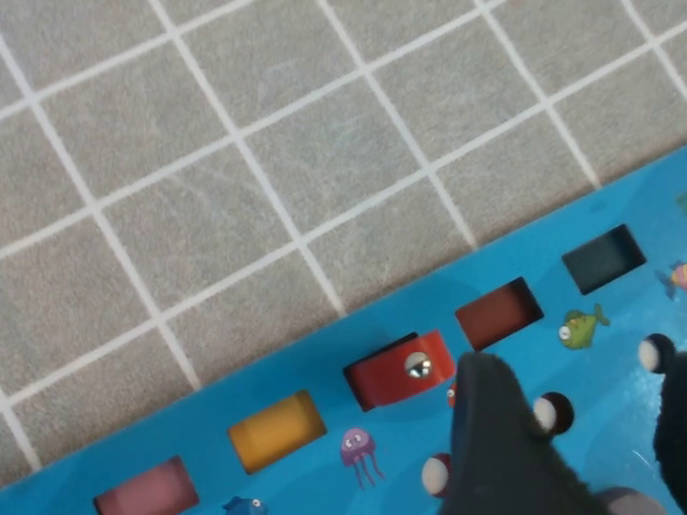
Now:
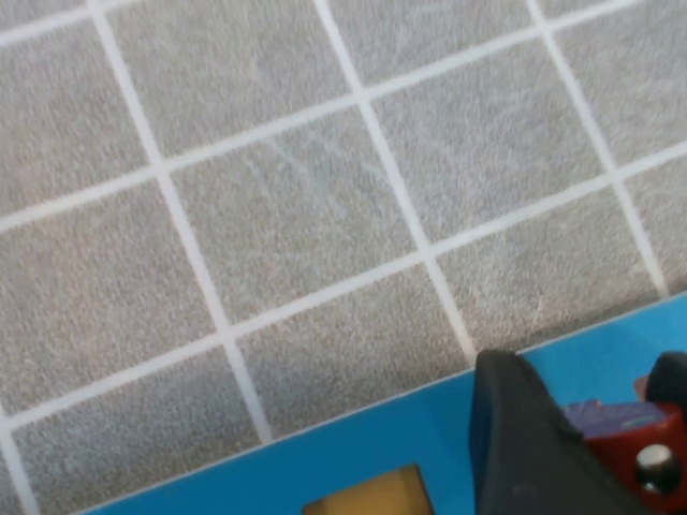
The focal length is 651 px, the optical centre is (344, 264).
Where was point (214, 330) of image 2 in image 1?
[149, 317]
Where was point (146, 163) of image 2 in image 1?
[83, 205]
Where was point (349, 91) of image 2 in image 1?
[227, 134]
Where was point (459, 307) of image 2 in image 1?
[328, 277]
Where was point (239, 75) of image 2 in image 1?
[145, 132]
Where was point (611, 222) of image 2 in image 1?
[430, 202]
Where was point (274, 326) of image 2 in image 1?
[193, 308]
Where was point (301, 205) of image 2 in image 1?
[202, 219]
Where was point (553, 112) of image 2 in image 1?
[379, 128]
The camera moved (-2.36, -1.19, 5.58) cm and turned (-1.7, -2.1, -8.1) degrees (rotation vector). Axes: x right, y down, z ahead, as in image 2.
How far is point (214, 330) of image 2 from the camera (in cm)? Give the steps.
Same point in image 1: (149, 317)
Lens distortion: small
Corrected for the turn = (149, 317) rotated by (1.7, 2.1, 8.1) degrees = (171, 271)
Disparity in y = 271 - 330 = -59 px
Pixels from centre = 271 - 264 = 7 px
Depth = (focal length * move down - pixels from centre * move ahead) / disparity = (651 * (-1.19) - 7 * 5.58) / (-59) = (-774.69 - 39.06) / (-59) = -813.75 / (-59) = 13.8 cm
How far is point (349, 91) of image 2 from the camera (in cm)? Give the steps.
Same point in image 1: (227, 134)
Lens distortion: small
Corrected for the turn = (227, 134) rotated by (1.7, 2.1, 8.1) degrees = (272, 101)
Disparity in x = 272 - 349 = -77 px
Pixels from centre = 272 - 344 = -72 px
Depth = (focal length * move right - pixels from centre * move ahead) / disparity = (651 * (-2.36) - (-72) * 5.58) / (-77) = (-1536.36 - (-401.76)) / (-77) = -1134.6 / (-77) = 14.7 cm
